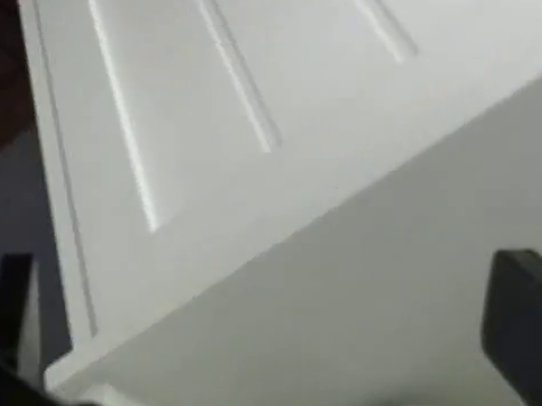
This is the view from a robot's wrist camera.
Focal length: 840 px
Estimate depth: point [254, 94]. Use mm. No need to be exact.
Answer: About 398 mm
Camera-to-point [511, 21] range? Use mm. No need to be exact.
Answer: About 334 mm
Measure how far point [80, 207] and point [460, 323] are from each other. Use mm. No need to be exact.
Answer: About 187 mm
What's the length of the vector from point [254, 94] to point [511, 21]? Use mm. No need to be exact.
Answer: About 117 mm
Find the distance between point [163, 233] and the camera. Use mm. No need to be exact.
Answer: About 369 mm
